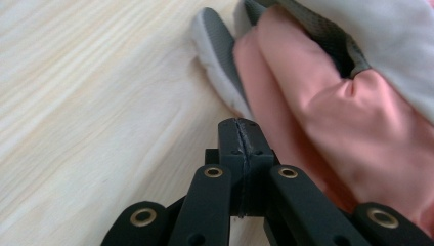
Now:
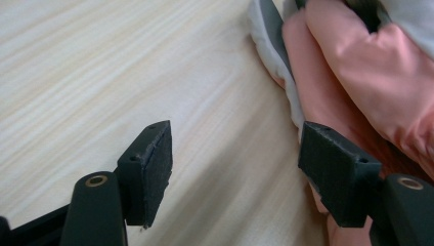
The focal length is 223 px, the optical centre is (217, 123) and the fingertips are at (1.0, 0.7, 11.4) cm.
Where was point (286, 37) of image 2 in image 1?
[238, 64]
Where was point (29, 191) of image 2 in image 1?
out of view
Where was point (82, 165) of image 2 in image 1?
out of view
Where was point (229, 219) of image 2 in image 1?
out of view
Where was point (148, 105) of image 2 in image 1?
[75, 168]
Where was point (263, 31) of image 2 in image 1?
[212, 56]
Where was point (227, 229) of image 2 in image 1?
out of view
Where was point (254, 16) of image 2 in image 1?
[199, 38]
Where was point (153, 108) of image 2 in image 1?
[81, 171]
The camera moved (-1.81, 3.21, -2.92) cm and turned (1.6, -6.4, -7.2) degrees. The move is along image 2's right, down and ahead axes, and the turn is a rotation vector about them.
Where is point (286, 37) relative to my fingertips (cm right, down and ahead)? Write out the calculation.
Match in image 1: (238, 64)
Lens distortion: small
With the camera's turn undone = (238, 64) rotated by (-1.6, 6.4, 7.2) degrees = (270, 74)
Shift in y = 74 − 37 = 37 px
Pixels from centre = 74 − 123 = -49 px
Depth = (focal length × move down − pixels from centre × move ahead) ÷ shift = (223 × 3.21 − (-49) × (-2.92)) ÷ 37 = (715.83 − 143.08) ÷ 37 = 572.75 ÷ 37 = 15.5 cm
Right of the camera = (x − centre x) × depth ÷ focal length = (286 − 217) × 15.5 ÷ 223 = 4.8 cm
Down from the camera = (y − centre y) × depth ÷ focal length = (37 − 123) × 15.5 ÷ 223 = -6.0 cm
Offset = (right, down, depth) − fingertips = (4.8, -6.0, 15.5) − (1.0, 0.7, 11.4) = (3.8, -6.7, 4.1) cm
Between the fingers? no
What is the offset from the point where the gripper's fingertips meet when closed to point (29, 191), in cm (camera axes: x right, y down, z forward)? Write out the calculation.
Match in image 1: out of view, so can't triangulate
Depth ≈ 12.7 cm
Right of the camera = (x − centre x) × depth ÷ focal length = (29 − 217) × 12.7 ÷ 223 = -10.7 cm
Down from the camera = (y − centre y) × depth ÷ focal length = (191 − 123) × 12.7 ÷ 223 = 3.9 cm
Offset = (right, down, depth) − fingertips = (-10.7, 3.9, 12.7) − (1.0, 0.7, 11.4) = (-11.7, 3.2, 1.3) cm
Between the fingers? no
